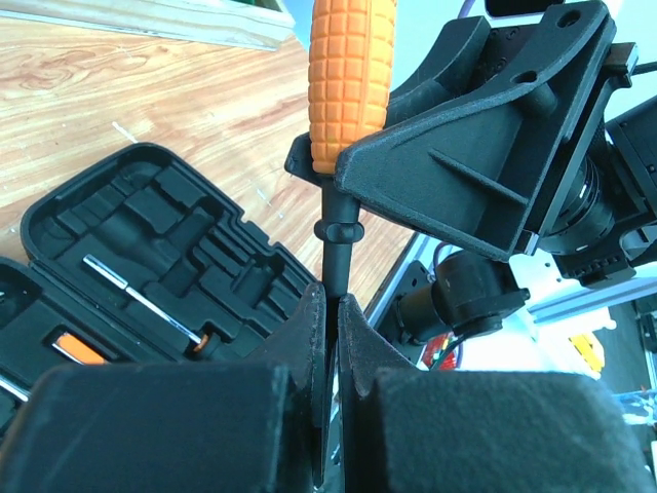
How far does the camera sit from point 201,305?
31.5 cm

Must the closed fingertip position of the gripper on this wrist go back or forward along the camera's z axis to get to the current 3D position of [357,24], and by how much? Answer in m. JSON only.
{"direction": "back", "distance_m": 0.040}

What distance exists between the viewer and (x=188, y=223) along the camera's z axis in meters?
0.354

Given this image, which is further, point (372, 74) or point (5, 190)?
point (5, 190)

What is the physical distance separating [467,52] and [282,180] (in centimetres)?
32.4

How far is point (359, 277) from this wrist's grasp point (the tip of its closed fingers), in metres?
0.344

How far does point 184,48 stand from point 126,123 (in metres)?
0.149

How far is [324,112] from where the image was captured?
0.119 m

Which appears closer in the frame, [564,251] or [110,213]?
[564,251]

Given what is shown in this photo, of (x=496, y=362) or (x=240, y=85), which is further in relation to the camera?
(x=496, y=362)

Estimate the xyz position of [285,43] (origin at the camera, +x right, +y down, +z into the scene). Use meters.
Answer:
(-0.075, -0.315, 0.608)

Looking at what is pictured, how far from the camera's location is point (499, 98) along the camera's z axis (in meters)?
0.134

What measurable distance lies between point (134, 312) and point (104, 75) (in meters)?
0.242

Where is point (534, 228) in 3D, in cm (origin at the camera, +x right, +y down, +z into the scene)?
(8.1, -0.9, 16.3)

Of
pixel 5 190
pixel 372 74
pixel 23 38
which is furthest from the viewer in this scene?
pixel 23 38

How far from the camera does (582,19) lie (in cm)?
14.3

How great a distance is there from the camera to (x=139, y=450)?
30mm

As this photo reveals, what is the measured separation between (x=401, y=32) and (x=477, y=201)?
1.862 feet

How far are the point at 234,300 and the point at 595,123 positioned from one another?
0.900ft

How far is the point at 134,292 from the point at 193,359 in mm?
65

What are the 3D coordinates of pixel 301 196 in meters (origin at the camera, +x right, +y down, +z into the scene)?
(-0.040, -0.065, 0.485)

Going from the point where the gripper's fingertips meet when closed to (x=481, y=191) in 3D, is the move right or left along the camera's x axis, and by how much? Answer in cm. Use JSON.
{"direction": "right", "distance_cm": 5.6}

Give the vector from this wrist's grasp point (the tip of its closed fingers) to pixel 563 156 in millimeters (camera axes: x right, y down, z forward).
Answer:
(93, -56, 11)

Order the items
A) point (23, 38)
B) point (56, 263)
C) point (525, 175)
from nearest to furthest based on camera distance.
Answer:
point (525, 175) < point (56, 263) < point (23, 38)

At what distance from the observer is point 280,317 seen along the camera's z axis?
0.365 m

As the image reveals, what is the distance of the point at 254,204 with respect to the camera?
0.430m

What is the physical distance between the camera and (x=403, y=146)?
12.4cm
